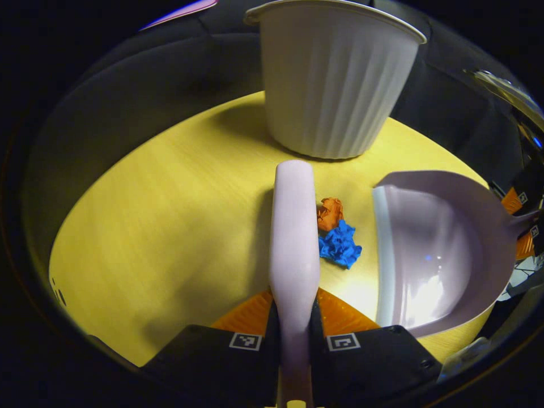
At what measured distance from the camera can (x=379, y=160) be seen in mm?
212

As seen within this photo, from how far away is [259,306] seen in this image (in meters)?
0.108

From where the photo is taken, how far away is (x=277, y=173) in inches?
6.10

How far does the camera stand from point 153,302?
0.132 metres

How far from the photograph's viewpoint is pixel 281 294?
0.106 m

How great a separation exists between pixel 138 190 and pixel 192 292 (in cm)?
17.4

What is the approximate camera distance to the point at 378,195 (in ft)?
0.598

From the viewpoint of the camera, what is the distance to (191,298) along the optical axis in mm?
137

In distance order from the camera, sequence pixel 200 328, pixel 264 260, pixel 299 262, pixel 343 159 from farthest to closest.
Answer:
pixel 343 159 > pixel 264 260 > pixel 299 262 > pixel 200 328

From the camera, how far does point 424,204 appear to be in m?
0.167

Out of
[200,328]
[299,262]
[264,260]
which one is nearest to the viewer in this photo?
[200,328]

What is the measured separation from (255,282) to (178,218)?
4.45 inches

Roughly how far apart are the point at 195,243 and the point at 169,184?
4.00 inches

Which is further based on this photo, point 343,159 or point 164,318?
point 343,159

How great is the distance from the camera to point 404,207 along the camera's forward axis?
16.9 cm

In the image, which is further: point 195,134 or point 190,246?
point 195,134

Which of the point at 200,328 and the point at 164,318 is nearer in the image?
the point at 200,328

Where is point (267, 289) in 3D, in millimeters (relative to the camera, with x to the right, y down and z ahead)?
(-6, 84, 143)

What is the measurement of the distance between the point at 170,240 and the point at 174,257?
0.071 feet

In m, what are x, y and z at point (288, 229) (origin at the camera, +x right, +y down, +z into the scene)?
(0.011, 0.020, 0.126)

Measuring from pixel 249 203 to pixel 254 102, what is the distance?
262 millimetres

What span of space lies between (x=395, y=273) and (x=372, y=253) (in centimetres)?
3.6

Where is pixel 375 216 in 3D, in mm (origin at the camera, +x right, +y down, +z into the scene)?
(110, 15, 171)
